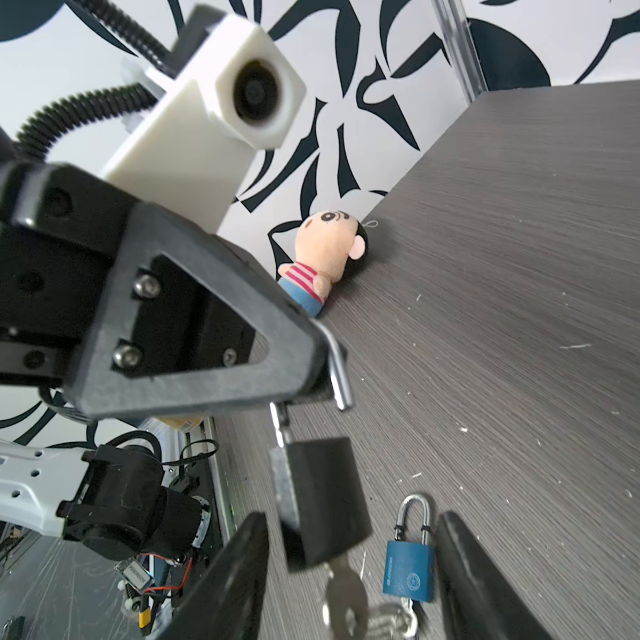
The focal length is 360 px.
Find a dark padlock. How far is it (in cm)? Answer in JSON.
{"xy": [324, 503], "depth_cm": 8.4}
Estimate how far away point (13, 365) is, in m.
0.108
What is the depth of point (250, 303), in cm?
9.9
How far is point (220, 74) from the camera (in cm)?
12.2
